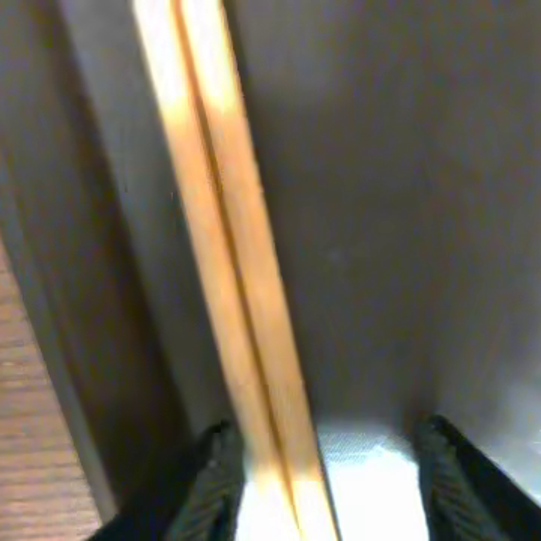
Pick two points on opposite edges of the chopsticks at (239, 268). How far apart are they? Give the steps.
Actual size ≈ 1.4 cm
Edge pixels: (200, 278), (276, 260)
Size in pixels = √((276 − 200)² + (278 − 260)²) = 78 px
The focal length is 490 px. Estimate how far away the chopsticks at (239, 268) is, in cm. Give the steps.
Distance = focal length × actual size / size in pixels = 490 × 1.4 / 78 = 8.8 cm
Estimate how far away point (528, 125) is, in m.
0.084
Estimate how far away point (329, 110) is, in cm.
8.3
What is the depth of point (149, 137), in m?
0.084
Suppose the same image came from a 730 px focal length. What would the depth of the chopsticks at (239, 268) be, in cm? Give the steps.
Distance = focal length × actual size / size in pixels = 730 × 1.4 / 78 = 13.1 cm
